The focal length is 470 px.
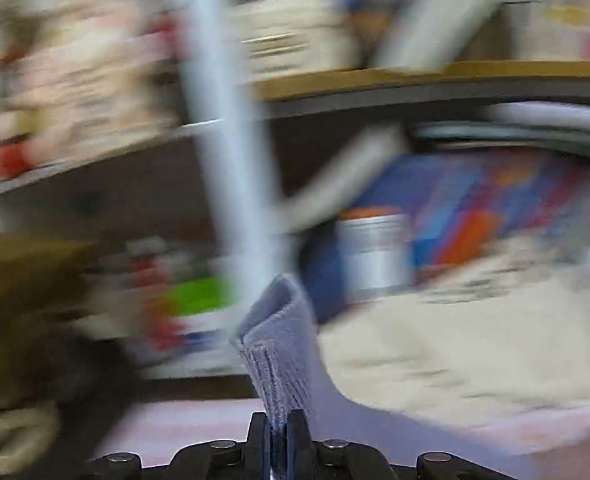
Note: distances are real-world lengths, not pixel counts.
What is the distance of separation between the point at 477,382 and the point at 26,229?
64.9 cm

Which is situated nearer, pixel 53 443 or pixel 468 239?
pixel 53 443

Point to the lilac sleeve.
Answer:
[279, 341]

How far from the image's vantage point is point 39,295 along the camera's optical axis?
456 mm

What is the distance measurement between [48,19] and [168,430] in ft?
1.53

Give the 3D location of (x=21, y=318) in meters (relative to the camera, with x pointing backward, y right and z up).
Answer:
(-0.423, -0.284, -0.073)

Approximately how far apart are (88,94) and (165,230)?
1.086ft

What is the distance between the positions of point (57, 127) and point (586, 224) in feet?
1.96

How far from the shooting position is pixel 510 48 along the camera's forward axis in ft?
1.42

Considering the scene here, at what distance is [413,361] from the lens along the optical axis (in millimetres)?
429

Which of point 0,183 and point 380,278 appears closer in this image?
point 380,278

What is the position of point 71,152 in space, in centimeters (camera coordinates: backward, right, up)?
(-44.7, -23.1, 9.8)

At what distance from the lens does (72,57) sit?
42.6 centimetres

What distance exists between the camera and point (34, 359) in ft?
1.39

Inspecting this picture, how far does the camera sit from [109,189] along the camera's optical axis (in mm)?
778

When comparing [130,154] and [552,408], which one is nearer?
[552,408]

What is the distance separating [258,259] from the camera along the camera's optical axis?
1.518ft

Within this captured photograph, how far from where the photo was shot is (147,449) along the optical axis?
42.9 cm
